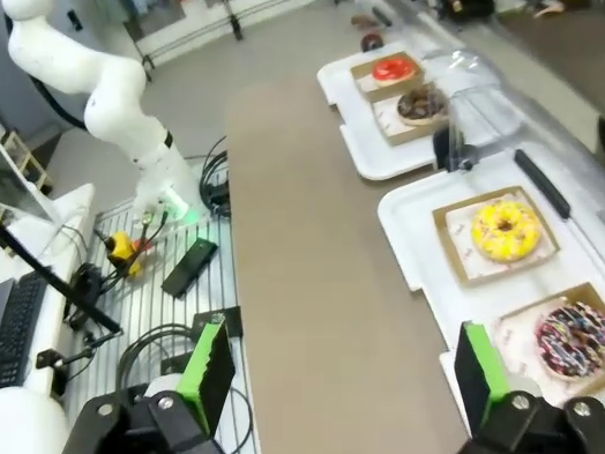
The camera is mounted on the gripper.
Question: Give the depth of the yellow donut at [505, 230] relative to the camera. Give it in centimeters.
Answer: 52.2 centimeters

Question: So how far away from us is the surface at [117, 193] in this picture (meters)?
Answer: 2.660 meters

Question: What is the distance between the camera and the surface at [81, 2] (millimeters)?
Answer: 3054 millimeters

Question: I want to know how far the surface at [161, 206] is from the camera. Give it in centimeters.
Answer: 99.9 centimeters

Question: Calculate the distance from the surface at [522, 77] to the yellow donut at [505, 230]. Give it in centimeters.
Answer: 208.9 centimeters

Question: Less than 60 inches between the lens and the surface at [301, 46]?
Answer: nope

